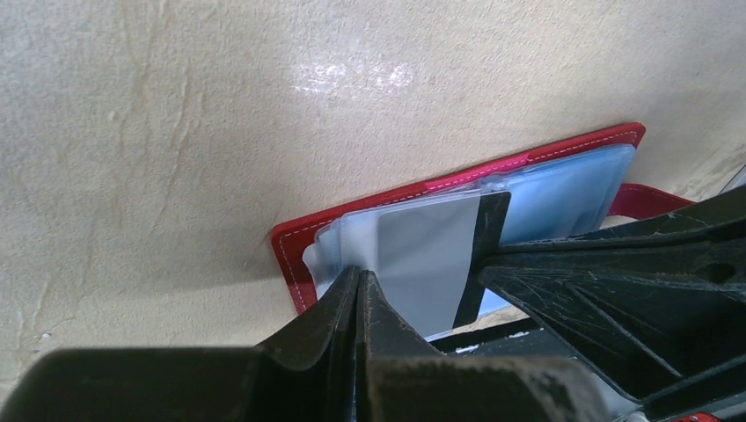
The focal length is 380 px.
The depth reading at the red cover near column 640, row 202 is 18.6 cm.
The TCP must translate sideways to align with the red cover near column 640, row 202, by 13.9 cm to the right.
